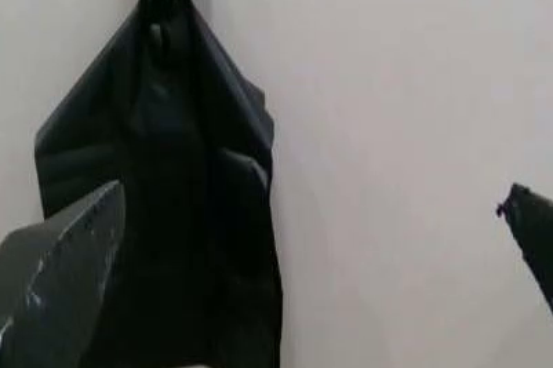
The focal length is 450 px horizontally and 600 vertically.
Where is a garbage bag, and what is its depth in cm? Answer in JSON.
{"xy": [162, 116], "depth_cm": 51.5}
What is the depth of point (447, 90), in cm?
51.2
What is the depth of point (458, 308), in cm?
56.2
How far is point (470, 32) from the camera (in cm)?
49.9
